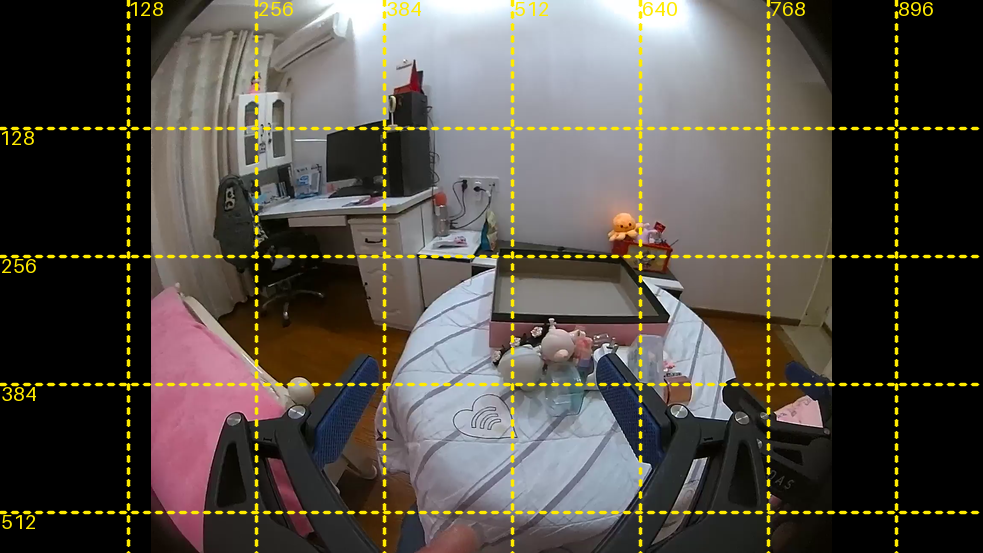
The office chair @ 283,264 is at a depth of 132 centimetres.
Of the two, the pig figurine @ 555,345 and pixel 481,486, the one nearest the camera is pixel 481,486.
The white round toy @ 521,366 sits 27 centimetres from the camera.
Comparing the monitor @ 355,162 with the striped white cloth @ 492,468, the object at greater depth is the monitor.
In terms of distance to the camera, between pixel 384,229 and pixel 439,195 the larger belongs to pixel 439,195.
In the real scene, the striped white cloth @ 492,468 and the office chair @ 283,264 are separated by 174 centimetres, point to point.
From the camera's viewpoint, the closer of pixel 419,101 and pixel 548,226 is pixel 419,101.
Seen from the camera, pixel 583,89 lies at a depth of 111 centimetres.
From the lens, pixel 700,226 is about 127 centimetres away.
